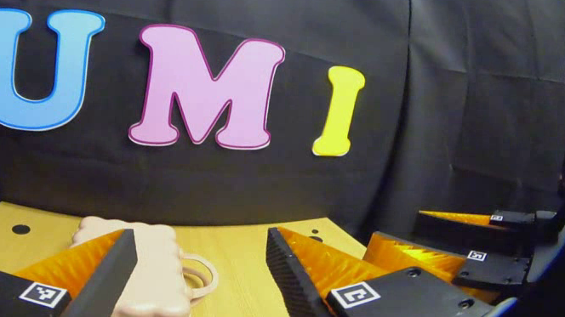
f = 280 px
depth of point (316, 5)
67.1 cm.
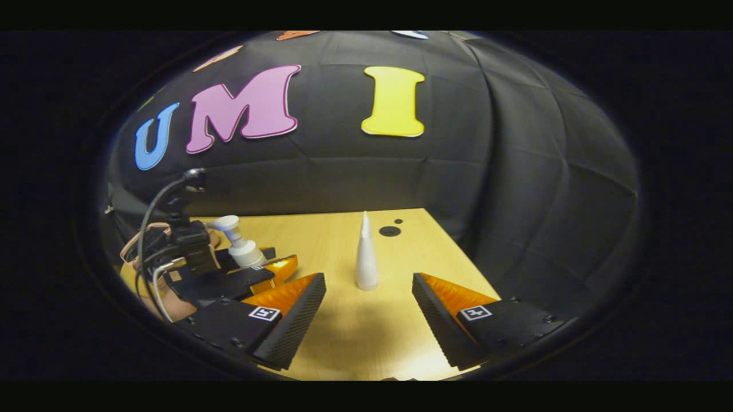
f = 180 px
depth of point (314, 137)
34.5 cm.
